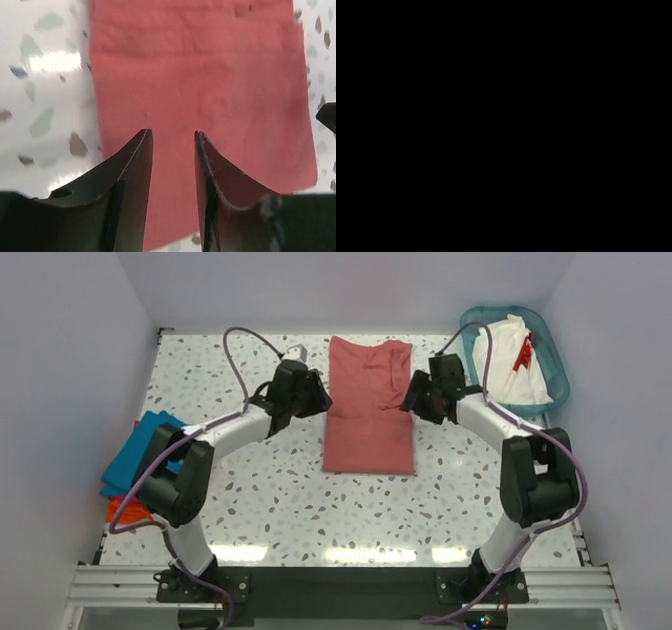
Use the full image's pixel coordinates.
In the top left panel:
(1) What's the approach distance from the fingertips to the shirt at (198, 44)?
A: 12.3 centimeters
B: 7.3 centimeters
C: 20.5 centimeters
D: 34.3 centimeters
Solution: A: 12.3 centimeters
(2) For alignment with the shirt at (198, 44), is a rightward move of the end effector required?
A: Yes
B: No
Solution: A: Yes
